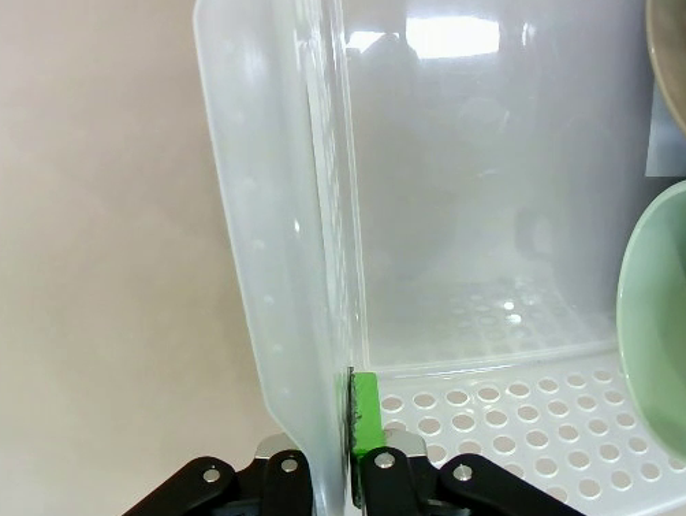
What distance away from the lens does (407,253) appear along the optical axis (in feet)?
0.609

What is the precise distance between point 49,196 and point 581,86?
0.660ft

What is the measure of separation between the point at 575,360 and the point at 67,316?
0.717 feet

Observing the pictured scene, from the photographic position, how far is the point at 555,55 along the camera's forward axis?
0.149m

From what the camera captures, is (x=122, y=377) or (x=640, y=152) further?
(x=122, y=377)

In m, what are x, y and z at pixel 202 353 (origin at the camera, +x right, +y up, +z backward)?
(-0.057, -0.039, -0.194)

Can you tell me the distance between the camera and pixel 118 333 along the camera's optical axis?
0.626ft

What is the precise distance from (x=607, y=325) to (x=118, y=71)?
0.214m

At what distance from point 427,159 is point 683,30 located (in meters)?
0.110

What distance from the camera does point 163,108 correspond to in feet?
0.494

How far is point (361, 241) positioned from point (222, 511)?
0.363 feet

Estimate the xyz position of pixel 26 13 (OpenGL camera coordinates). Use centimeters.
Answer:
(-11.0, 8.6, -13.3)

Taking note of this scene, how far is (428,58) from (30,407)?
0.248 m

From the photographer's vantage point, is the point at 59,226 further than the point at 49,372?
No

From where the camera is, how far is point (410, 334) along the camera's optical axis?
19.0 cm

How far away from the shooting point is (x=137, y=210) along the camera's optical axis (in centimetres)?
16.7

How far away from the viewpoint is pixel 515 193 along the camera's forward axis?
168 millimetres

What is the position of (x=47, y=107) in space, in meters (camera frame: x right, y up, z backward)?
(-0.105, 0.054, -0.149)

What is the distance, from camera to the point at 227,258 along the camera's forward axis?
174mm

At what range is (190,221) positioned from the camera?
168 millimetres

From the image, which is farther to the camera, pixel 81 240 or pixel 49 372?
pixel 49 372
